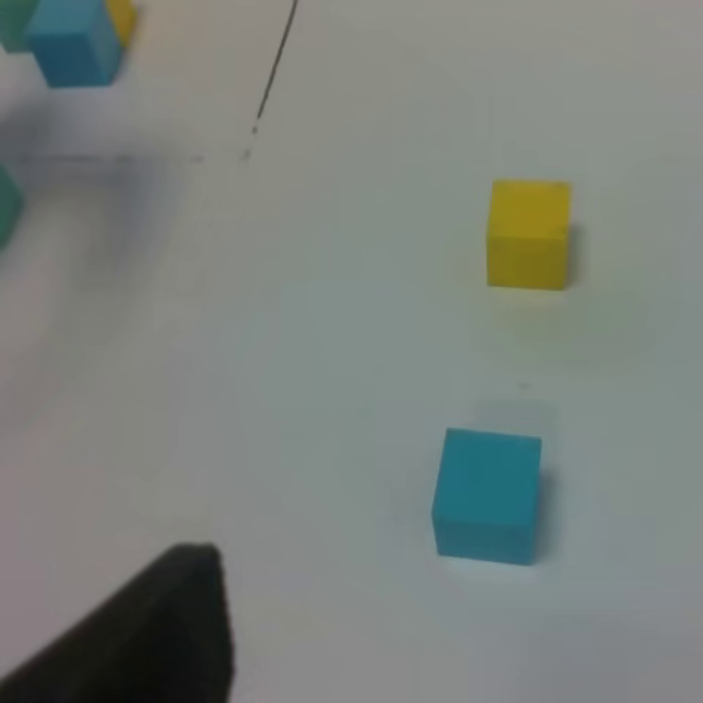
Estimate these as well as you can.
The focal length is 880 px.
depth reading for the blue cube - 34 centimetres.
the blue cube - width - 4 centimetres.
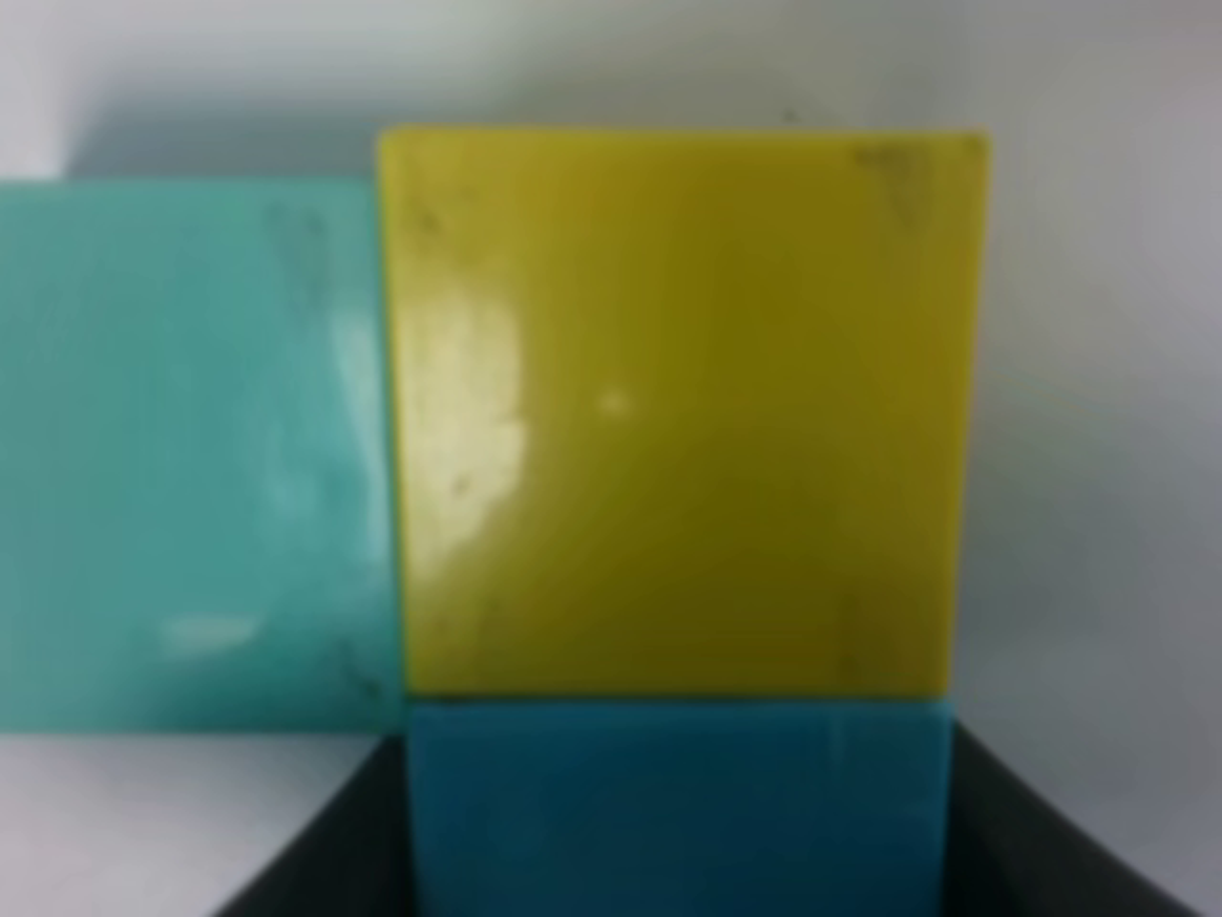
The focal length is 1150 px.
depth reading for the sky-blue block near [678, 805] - 9 centimetres.
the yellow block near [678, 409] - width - 4 centimetres.
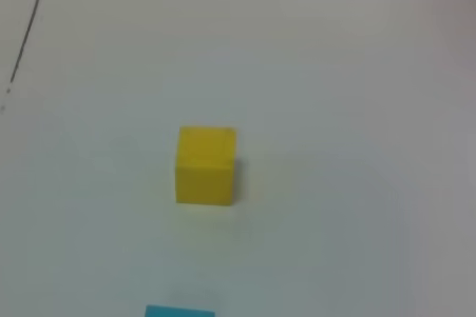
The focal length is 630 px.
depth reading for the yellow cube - 43 centimetres.
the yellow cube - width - 4 centimetres.
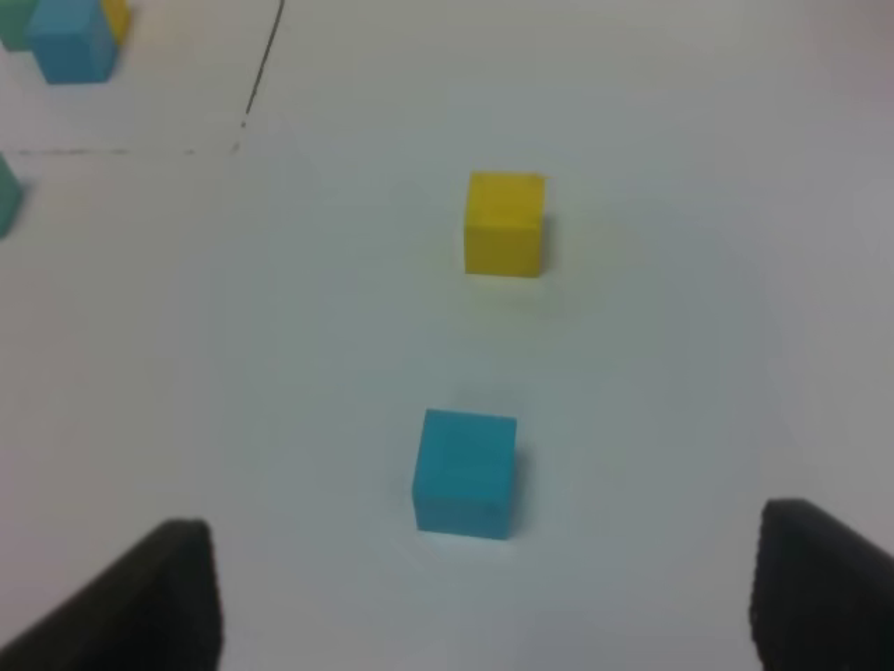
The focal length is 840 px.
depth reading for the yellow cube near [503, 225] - 43 centimetres.
